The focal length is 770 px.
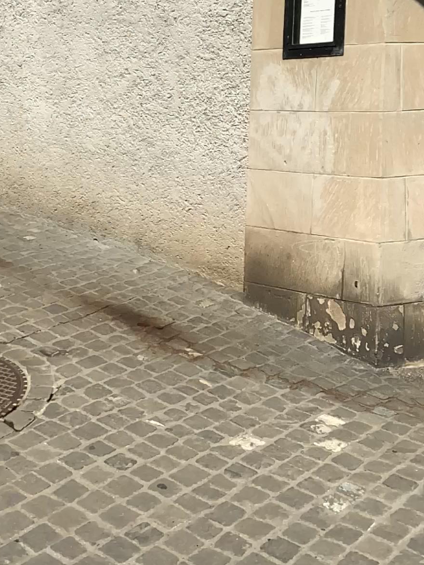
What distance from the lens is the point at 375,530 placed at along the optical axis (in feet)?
7.59

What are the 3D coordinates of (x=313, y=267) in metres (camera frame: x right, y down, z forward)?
(0.51, -0.08, 3.82)

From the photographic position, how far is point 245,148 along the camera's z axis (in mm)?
3994

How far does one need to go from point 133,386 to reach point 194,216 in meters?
1.48

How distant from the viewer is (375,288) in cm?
367

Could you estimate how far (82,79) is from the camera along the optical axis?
4697 mm

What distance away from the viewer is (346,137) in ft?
11.9

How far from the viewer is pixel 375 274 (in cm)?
365

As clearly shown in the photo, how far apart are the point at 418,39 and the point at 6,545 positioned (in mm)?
2704

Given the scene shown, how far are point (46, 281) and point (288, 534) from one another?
234 centimetres

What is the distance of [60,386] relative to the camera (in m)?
3.12

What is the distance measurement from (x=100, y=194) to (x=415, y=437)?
2631 mm

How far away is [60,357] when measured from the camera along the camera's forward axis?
11.1 ft

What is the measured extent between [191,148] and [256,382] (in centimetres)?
157

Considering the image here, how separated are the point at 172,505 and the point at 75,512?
29 cm

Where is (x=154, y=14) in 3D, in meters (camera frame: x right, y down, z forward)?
(-0.32, -1.50, 4.25)

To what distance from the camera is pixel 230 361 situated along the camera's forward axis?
352cm

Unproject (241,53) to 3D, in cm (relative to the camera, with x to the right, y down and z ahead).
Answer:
(15, -119, 396)
